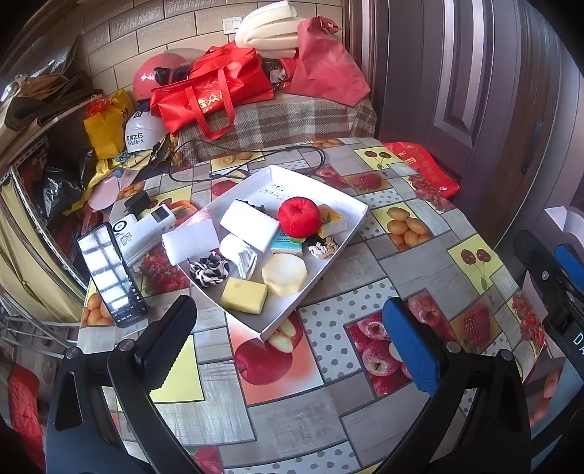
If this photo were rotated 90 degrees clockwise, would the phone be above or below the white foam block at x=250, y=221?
Above

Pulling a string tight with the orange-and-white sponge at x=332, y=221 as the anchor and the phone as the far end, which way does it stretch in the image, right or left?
Left

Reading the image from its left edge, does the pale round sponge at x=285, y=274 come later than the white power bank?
Yes

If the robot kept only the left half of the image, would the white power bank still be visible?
Yes

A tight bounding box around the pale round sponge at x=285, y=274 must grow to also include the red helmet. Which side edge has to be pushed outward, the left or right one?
Left

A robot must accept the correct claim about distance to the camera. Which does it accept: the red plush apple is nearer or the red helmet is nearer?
The red plush apple is nearer

